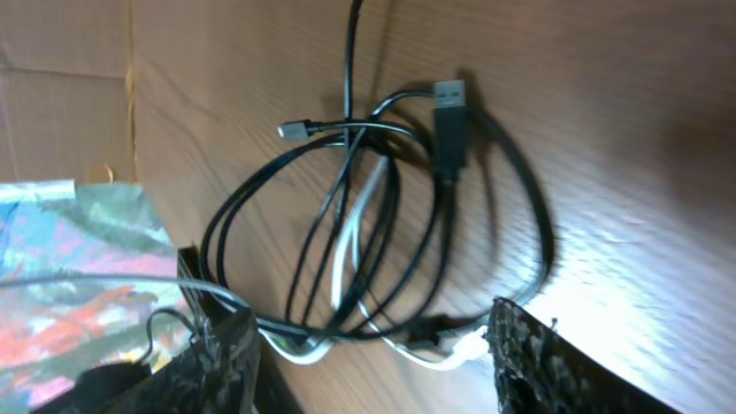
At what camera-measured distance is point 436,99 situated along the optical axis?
16.7 centimetres

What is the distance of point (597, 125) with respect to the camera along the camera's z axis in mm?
131

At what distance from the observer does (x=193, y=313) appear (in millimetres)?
448

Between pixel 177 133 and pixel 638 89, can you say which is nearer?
pixel 638 89

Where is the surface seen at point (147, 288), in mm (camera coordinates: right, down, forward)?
(-537, 205, 918)

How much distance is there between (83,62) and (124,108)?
95 millimetres

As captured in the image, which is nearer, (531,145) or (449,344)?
(531,145)

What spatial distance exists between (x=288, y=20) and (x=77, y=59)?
0.56m

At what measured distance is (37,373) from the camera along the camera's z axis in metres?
0.84

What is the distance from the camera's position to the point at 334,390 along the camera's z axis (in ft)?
0.93

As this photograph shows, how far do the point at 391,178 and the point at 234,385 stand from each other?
0.14 meters

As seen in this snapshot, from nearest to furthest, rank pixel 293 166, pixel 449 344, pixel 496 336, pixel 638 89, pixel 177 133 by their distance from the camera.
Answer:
pixel 496 336, pixel 638 89, pixel 449 344, pixel 293 166, pixel 177 133

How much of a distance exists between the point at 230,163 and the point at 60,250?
2.038 ft

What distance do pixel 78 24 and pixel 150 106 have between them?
0.582 ft

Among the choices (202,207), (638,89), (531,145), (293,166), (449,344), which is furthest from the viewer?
(202,207)

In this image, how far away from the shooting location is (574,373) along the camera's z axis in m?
0.06

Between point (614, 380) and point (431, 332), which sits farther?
point (431, 332)

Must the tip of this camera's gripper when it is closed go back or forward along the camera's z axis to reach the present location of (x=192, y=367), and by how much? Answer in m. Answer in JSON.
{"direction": "back", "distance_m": 0.030}

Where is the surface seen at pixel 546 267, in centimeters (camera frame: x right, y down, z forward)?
(7.4, 2.5, 15.0)

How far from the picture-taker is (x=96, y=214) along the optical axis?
0.76m

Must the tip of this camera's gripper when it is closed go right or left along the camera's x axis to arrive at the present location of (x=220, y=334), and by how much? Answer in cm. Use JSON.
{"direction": "left", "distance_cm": 3.0}

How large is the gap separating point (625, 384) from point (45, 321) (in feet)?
3.50

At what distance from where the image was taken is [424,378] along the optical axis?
0.21 m

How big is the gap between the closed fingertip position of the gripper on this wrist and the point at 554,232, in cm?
9.4

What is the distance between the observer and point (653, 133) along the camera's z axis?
4.70 inches

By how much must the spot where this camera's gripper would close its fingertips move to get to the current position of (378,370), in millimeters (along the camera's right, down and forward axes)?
(9, 72, 145)

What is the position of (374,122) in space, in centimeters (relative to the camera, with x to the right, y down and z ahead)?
(0.5, -4.5, 20.2)
